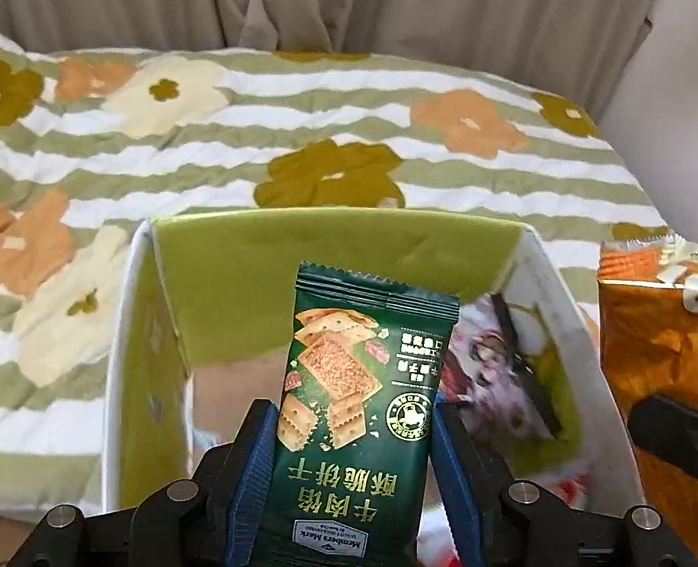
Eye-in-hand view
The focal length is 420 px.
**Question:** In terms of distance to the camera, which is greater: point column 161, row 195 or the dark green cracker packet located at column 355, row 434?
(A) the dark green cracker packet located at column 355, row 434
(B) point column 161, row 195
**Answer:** B

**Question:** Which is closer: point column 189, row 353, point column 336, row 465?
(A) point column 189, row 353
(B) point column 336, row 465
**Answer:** B

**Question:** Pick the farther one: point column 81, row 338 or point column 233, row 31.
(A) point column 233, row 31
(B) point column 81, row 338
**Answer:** A

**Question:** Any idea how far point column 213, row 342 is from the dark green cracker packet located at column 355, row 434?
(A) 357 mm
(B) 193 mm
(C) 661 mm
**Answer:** B

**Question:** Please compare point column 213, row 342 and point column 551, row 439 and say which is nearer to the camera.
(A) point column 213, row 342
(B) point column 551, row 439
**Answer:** B

